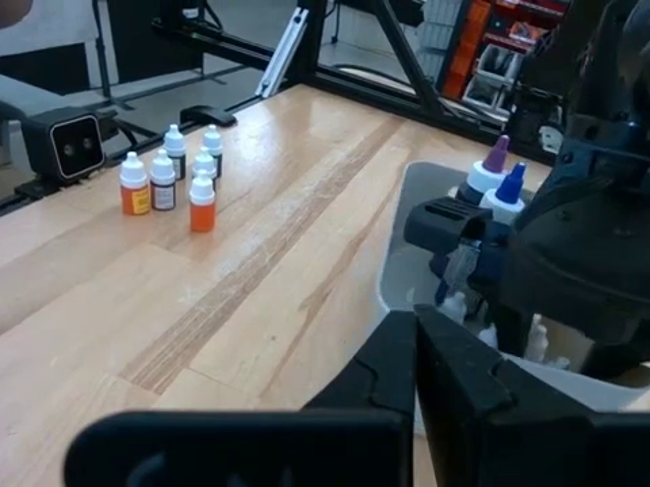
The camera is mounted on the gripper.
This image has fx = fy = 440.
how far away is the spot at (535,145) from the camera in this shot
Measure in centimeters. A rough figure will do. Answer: Roughly 62 cm.
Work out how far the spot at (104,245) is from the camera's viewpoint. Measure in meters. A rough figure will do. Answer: It's about 0.32 m away.
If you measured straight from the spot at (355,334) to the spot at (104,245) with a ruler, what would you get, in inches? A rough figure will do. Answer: My estimate is 7 in.
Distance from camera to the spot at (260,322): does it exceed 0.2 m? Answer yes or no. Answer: yes
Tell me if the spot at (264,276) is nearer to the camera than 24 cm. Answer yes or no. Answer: no
